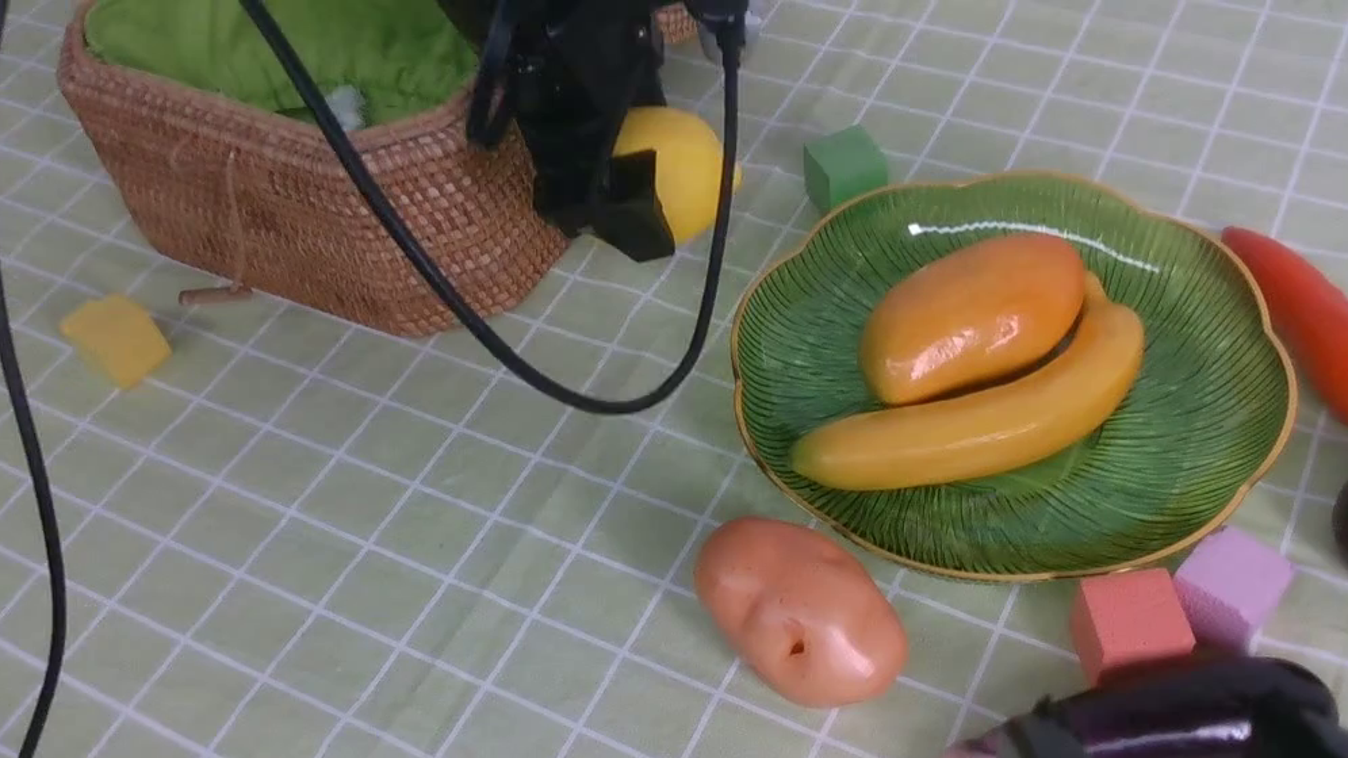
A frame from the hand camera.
Question: In top-left-origin pixel coordinates, would checking whether the y of the lemon exceeds the y of the glossy purple eggplant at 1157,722 return true?
Answer: no

Question: Suppose the glossy purple eggplant and the lemon swapped spots. In the image, which side of the glossy purple eggplant would the lemon then be on: left or right?
Answer: right

Question: Trimming the image from the top edge downward, which of the glossy purple eggplant or the lemon stays visible longer?
Answer: the glossy purple eggplant

Question: To bring the green plate at 1115,502 to the middle of the view, should the image content be dragged right or left?
Answer: left

Question: If the glossy purple eggplant were slid straight up to the top edge of the photo, would it still be in the right half?
Answer: yes

